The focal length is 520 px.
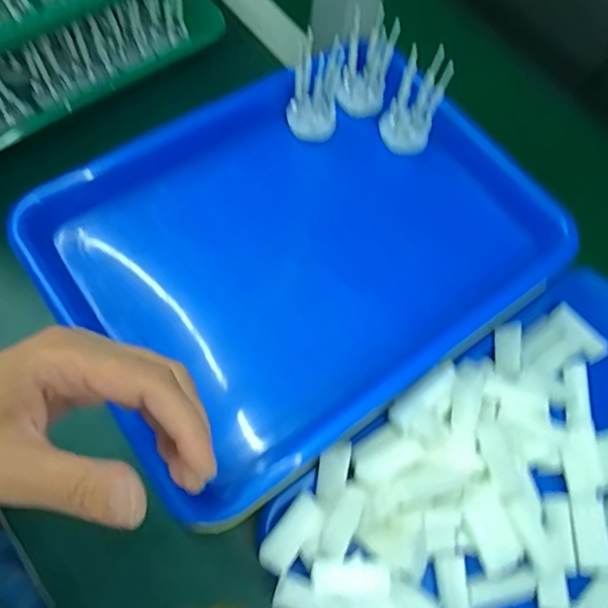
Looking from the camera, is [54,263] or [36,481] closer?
[36,481]

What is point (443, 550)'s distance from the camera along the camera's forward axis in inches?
13.33

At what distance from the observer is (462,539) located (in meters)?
0.338

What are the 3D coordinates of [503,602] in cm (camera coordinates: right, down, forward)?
(13.0, 19.3, 33.5)

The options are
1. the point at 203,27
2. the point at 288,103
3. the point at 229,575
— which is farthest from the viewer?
the point at 203,27

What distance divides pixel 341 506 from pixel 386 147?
0.280 m

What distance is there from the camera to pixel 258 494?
0.981 feet

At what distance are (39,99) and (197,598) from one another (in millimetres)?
421

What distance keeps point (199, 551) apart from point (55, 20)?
392 mm

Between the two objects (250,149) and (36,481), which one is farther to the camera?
(250,149)

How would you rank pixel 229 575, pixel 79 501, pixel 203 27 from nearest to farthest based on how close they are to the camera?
pixel 79 501, pixel 229 575, pixel 203 27

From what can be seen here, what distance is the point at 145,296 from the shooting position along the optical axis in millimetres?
349

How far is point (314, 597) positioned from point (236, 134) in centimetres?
32.3

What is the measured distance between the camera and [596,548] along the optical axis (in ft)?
1.132

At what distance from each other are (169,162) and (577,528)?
386mm

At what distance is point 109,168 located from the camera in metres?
0.364

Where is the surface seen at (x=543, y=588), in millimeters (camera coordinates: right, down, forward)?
(154, 183, 332)

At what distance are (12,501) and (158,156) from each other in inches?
10.26

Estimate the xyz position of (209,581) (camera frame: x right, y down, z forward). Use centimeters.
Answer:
(-6.1, 18.0, 33.6)

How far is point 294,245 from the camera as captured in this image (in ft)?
1.448

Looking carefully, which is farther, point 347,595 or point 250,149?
point 250,149

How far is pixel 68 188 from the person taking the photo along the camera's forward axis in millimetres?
355

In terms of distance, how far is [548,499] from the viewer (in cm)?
36.0
